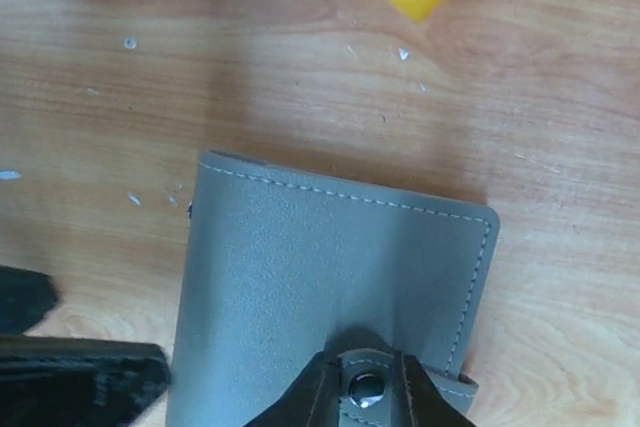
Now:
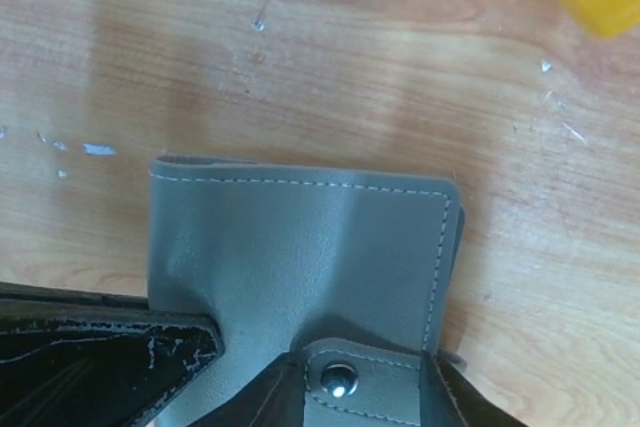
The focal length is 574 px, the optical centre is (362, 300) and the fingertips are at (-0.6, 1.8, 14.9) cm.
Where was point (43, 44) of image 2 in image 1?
out of view
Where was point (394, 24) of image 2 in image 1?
[257, 29]
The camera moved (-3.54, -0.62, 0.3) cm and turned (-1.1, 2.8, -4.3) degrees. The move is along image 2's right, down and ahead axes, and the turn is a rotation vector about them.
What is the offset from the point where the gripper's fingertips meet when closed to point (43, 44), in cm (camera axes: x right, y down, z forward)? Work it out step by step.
Match in image 1: out of view, so can't triangulate
Estimated depth ≈ 14.2 cm
Right of the camera = (x - centre x) × depth / focal length = (43 - 362) × 14.2 / 574 = -7.9 cm
Down from the camera = (y - centre y) × depth / focal length = (44 - 300) × 14.2 / 574 = -6.3 cm
Offset = (right, down, depth) - fingertips = (-7.9, -6.3, 14.2) - (-0.6, 1.8, 14.9) = (-7.3, -8.1, -0.7) cm
Between the fingers? no
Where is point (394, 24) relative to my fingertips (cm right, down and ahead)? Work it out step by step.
Match in image 1: (257, 29)
Lens distortion: small
Corrected for the turn = (257, 29) rotated by (1.1, -2.8, 4.3) degrees = (248, 4)
Shift in x = 248 - 394 = -146 px
Pixels from centre = 248 - 362 = -114 px
Depth = (focal length × move right - pixels from centre × move ahead) / shift = (574 × (-3.54) - (-114) × 0.3) / (-146) = (-2031.96 - (-34.2)) / (-146) = -1997.76 / (-146) = 13.7 cm
Right of the camera = (x - centre x) × depth / focal length = (394 - 362) × 13.7 / 574 = 0.8 cm
Down from the camera = (y - centre y) × depth / focal length = (24 - 300) × 13.7 / 574 = -6.6 cm
Offset = (right, down, depth) - fingertips = (0.8, -6.6, 13.7) - (-0.6, 1.8, 14.9) = (1.4, -8.4, -1.2) cm
Between the fingers? no
